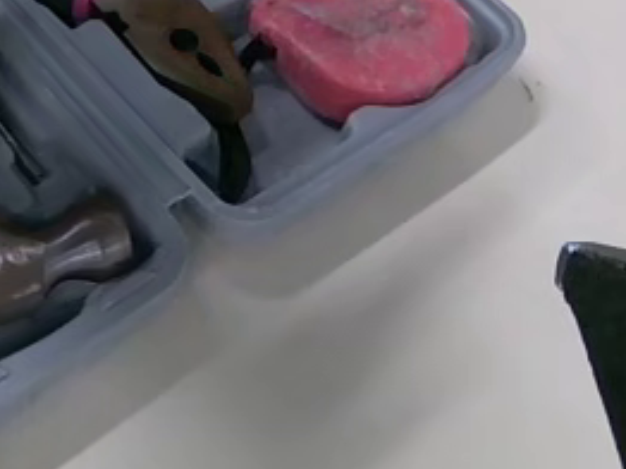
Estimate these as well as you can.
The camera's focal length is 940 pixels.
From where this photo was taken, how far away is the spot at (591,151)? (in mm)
Its depth is about 285 millimeters.
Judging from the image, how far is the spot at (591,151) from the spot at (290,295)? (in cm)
My estimate is 10.3 centimeters.
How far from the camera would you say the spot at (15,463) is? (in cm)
21.0 centimeters or so.
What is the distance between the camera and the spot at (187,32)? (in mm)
Depth: 267 millimeters.
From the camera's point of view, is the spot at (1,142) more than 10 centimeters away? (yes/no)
Yes.
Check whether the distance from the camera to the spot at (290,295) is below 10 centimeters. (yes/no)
No.
